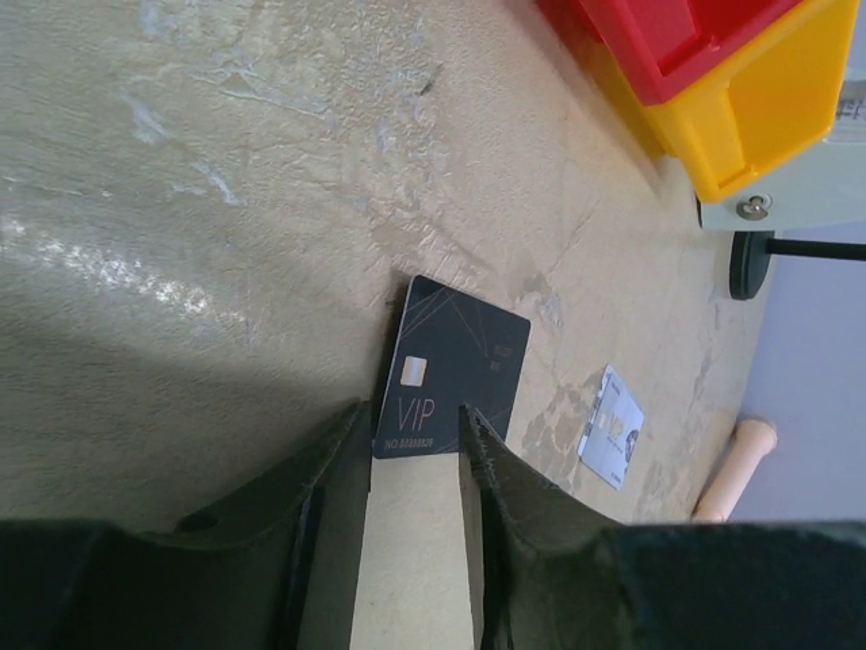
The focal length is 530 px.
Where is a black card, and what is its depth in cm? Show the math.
Location: (462, 345)
Endpoints: (437, 452), (472, 296)
Size in the image = √((472 − 437)² + (452 − 296)²) = 160 px
Real size ≈ 5.4 cm
Depth = focal length × real size / size in the image = 530 × 5.4 / 160 = 17.9 cm
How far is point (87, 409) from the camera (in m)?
0.097
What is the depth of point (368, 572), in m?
0.167
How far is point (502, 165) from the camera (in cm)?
18.7
